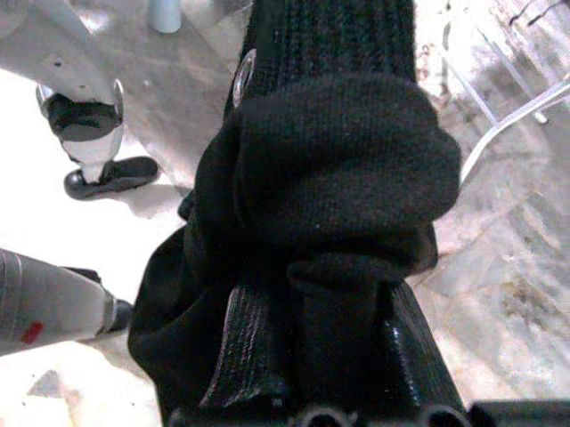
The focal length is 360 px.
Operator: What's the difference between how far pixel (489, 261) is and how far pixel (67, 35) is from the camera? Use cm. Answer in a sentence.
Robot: Depth-wise, pixel (489, 261) exceeds pixel (67, 35) by 69.5 centimetres.
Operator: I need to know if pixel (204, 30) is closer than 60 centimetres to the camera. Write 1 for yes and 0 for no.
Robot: 0
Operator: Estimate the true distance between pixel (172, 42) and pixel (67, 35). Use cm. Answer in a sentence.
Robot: distance from pixel (172, 42) to pixel (67, 35) is roughly 64.9 centimetres
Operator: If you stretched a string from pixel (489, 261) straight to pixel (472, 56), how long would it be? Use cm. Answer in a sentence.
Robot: A string stretched from pixel (489, 261) to pixel (472, 56) would measure 71.2 centimetres.
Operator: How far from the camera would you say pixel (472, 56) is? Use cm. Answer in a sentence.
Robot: Pixel (472, 56) sits 124.0 centimetres from the camera.
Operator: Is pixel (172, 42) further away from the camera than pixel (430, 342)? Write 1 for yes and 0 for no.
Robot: 1
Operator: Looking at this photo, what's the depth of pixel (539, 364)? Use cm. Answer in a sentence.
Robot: The camera sees pixel (539, 364) at a depth of 97.4 centimetres.
